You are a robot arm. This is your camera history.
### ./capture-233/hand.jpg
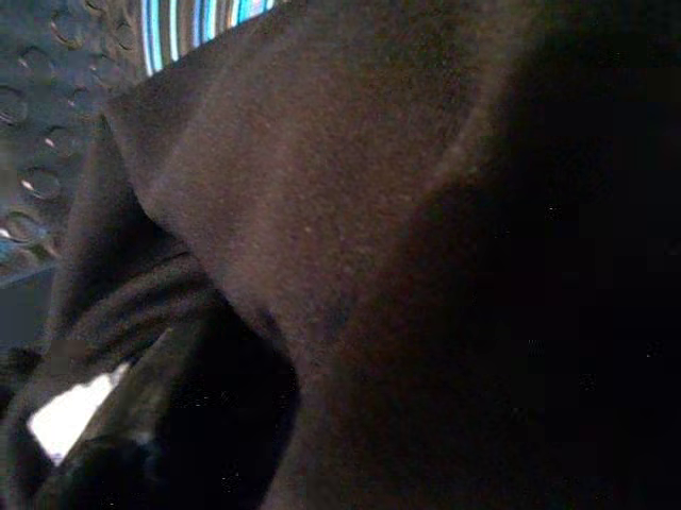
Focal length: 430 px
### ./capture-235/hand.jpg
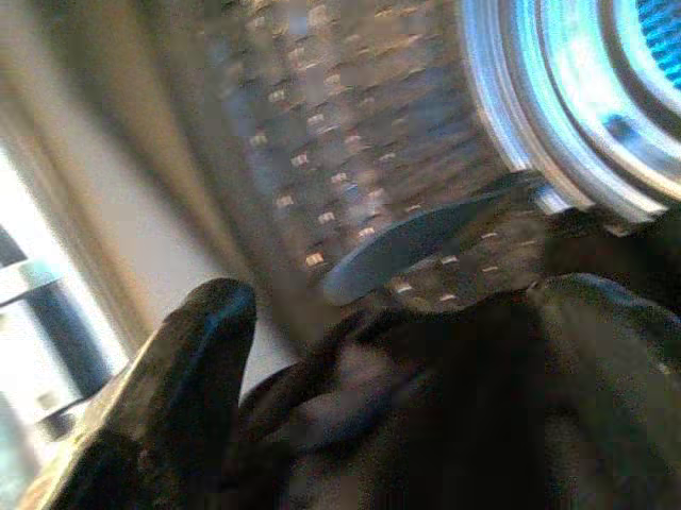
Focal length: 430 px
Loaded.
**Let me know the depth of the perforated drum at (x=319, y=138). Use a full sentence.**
Seen from the camera, the perforated drum at (x=319, y=138) lies at a depth of 38.6 cm.

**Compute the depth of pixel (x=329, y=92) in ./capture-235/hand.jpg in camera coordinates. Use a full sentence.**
Pixel (x=329, y=92) in ./capture-235/hand.jpg appears at a camera distance of 39.2 cm.

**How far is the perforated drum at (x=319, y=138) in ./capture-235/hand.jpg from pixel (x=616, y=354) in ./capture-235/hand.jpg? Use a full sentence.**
The perforated drum at (x=319, y=138) in ./capture-235/hand.jpg and pixel (x=616, y=354) in ./capture-235/hand.jpg are 34.1 cm apart.

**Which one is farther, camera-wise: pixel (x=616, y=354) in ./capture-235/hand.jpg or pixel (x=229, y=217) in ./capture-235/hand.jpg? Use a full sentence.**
Between pixel (x=616, y=354) in ./capture-235/hand.jpg and pixel (x=229, y=217) in ./capture-235/hand.jpg, the more distant from the lens is pixel (x=229, y=217) in ./capture-235/hand.jpg.

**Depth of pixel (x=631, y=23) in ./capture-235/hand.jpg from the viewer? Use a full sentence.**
The estimated depth of pixel (x=631, y=23) in ./capture-235/hand.jpg from the camera is 45.3 cm.

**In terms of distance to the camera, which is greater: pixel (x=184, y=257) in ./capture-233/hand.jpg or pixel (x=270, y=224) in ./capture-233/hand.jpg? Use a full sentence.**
Of the two, pixel (x=184, y=257) in ./capture-233/hand.jpg and pixel (x=270, y=224) in ./capture-233/hand.jpg, the farther is pixel (x=184, y=257) in ./capture-233/hand.jpg.

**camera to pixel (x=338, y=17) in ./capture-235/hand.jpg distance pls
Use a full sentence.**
Pixel (x=338, y=17) in ./capture-235/hand.jpg appears at a camera distance of 39.2 cm.

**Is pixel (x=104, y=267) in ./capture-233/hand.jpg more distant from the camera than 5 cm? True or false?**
True

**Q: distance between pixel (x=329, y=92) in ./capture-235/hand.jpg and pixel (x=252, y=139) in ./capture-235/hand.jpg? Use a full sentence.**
distance from pixel (x=329, y=92) in ./capture-235/hand.jpg to pixel (x=252, y=139) in ./capture-235/hand.jpg is roughly 8.8 cm

